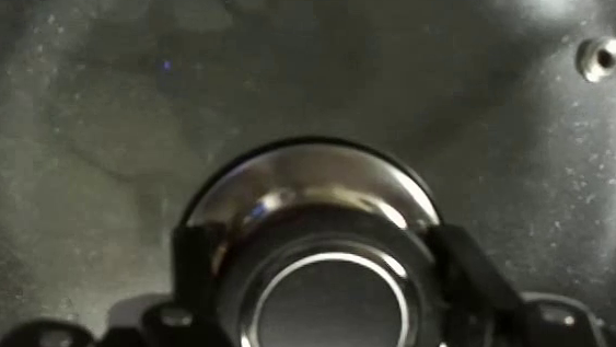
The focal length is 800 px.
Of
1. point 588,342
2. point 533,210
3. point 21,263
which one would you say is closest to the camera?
point 588,342

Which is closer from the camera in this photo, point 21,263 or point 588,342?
point 588,342

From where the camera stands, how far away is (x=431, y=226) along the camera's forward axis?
0.187 m

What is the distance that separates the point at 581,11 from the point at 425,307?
0.109m

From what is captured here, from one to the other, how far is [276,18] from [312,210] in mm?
76

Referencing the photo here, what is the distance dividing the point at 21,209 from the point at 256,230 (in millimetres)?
89

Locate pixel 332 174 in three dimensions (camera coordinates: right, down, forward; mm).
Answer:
(5, 0, 186)

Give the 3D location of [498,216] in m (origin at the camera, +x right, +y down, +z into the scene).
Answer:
(0.056, 0.013, 0.253)

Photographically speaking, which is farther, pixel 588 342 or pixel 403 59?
pixel 403 59

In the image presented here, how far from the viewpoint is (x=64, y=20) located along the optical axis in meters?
0.215

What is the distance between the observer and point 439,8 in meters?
0.234

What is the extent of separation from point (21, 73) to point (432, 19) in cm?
11.6

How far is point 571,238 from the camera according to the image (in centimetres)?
25.7

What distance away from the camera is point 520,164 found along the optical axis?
0.250 m

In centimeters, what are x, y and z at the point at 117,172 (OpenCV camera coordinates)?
(-5.6, 0.0, 23.1)

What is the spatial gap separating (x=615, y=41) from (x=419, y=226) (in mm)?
95

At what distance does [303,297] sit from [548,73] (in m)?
0.114

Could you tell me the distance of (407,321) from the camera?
0.171 meters

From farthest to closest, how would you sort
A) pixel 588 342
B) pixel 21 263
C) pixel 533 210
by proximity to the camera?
pixel 533 210 > pixel 21 263 > pixel 588 342

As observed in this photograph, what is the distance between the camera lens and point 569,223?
0.840 ft

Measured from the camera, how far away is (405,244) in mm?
174

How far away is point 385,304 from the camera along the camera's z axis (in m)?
0.171

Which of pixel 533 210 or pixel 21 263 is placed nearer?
pixel 21 263
